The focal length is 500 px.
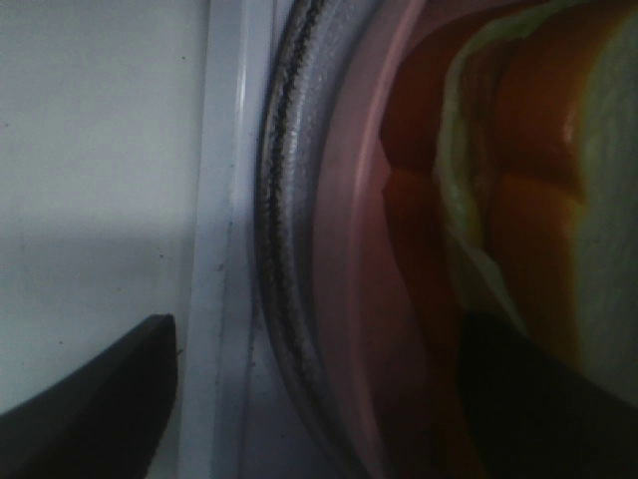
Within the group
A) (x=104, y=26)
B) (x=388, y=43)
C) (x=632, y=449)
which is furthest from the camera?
(x=104, y=26)

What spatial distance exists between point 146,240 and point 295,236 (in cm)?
6.3

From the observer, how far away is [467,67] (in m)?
0.117

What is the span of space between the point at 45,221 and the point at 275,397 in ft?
0.284

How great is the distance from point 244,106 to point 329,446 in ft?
0.320

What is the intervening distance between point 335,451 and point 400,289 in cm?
5.2

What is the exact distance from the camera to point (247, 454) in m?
0.142

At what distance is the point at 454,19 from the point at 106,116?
10.6cm

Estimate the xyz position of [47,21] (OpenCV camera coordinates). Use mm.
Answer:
(-78, -57, 145)

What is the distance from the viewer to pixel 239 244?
130 mm

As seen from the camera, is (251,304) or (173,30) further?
(173,30)

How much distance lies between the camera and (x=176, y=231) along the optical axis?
0.558ft

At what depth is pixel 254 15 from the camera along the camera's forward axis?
0.124m

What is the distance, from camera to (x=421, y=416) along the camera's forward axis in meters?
0.134

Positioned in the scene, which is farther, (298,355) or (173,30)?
(173,30)

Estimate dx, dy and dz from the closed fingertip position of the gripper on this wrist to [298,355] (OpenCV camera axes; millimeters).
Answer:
(-6, 5, 15)

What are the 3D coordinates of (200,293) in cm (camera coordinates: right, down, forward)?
(-3.4, 2.1, 14.5)

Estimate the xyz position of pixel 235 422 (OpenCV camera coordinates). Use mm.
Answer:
(-23, 56, 138)

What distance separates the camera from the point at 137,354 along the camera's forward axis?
0.312 ft

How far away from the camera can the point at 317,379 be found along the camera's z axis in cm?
13.7

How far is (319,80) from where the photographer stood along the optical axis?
0.124 m

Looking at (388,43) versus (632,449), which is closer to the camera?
(632,449)

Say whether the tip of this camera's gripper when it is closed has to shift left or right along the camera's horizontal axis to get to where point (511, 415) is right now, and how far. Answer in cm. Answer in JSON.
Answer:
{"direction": "right", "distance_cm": 3.7}

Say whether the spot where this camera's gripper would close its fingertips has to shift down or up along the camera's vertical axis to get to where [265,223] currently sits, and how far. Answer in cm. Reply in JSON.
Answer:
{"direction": "up", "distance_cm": 3.1}

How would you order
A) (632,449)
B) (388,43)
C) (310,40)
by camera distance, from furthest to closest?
(310,40) → (388,43) → (632,449)

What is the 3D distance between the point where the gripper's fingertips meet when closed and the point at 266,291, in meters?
0.022

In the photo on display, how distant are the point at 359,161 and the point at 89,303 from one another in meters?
0.108
